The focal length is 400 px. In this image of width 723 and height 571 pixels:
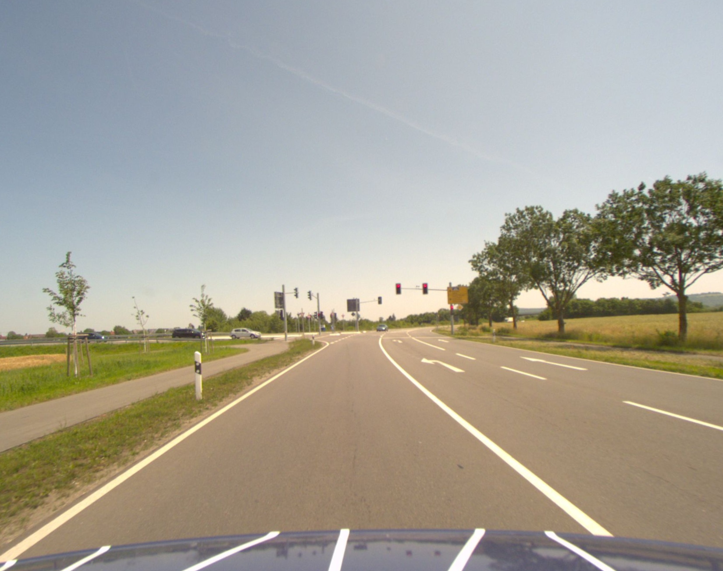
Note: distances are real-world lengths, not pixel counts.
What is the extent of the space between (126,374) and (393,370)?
447 inches

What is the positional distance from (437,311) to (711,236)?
1880 inches

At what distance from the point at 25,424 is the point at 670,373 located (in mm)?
16492

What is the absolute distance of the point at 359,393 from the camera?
924 centimetres

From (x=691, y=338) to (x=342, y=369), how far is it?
20.9 meters

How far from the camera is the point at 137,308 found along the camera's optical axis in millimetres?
33593

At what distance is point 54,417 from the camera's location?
8.39 m

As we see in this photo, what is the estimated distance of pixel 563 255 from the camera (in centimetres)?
3386

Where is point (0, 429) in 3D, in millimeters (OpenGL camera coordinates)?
(-7361, -2918, -7516)

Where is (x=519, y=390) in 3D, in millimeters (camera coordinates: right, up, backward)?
(3683, -2499, -9345)

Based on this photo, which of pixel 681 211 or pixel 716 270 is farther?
pixel 681 211

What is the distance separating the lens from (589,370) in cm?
1303

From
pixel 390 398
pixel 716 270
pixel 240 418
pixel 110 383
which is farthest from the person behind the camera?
pixel 716 270

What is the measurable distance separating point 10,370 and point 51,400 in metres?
18.1

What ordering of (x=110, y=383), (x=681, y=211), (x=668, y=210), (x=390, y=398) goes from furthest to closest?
(x=681, y=211) → (x=668, y=210) → (x=110, y=383) → (x=390, y=398)

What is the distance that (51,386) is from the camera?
1213 cm

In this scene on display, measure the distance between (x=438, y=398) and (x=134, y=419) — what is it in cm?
607

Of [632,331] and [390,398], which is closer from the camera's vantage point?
[390,398]

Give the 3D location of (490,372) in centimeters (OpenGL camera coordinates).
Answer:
(414, -286, -1285)

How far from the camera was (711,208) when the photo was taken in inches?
826

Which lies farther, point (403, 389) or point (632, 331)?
point (632, 331)

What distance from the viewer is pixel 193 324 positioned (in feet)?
252

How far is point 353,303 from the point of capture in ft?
235
